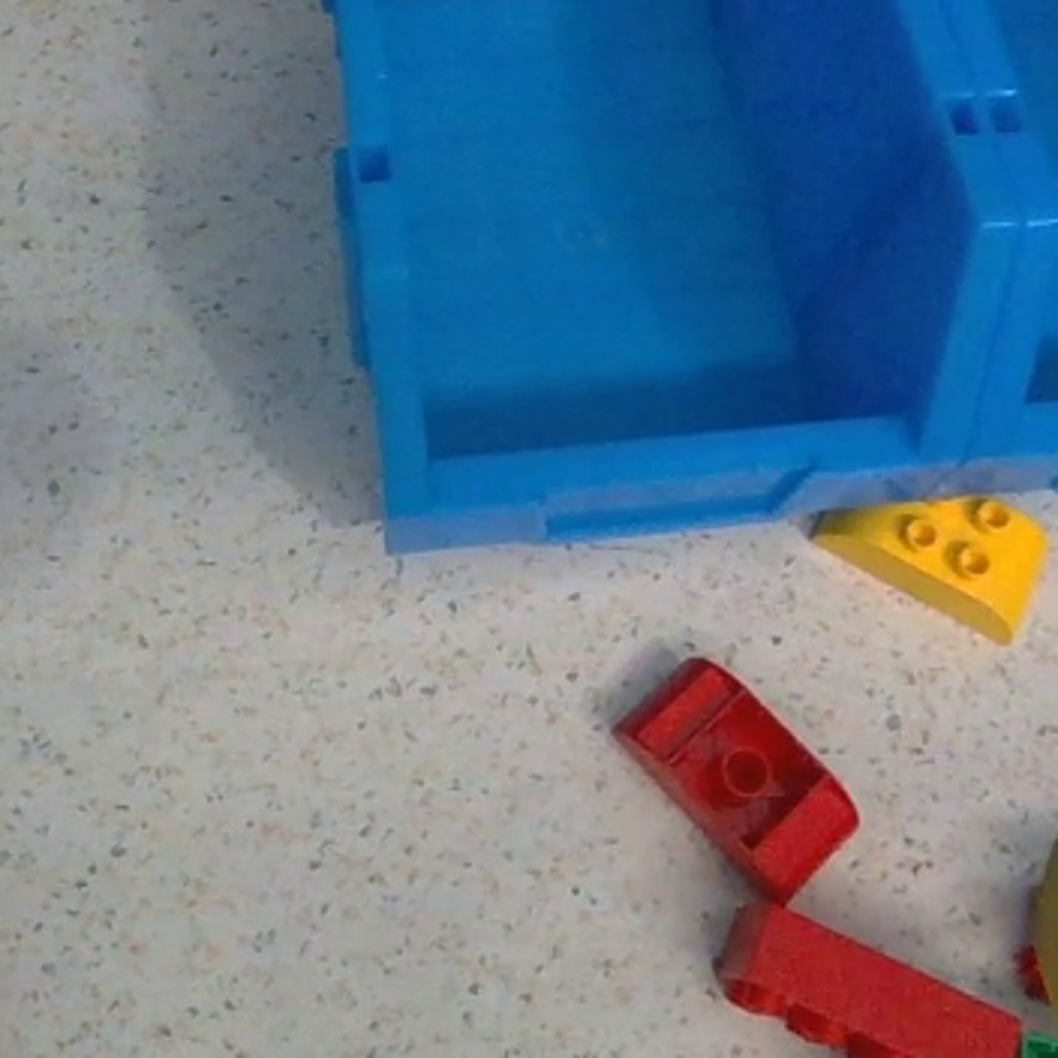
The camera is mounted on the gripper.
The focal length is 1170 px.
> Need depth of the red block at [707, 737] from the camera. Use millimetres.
Depth: 315 millimetres.
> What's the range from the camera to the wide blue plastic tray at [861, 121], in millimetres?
About 325 millimetres from the camera.
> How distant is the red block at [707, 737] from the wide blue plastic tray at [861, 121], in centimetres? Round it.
18 centimetres
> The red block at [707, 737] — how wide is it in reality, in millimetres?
35 millimetres, roughly.
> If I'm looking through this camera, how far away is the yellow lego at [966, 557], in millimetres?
Close to 330 millimetres.
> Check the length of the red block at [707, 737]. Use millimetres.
Around 61 millimetres long.
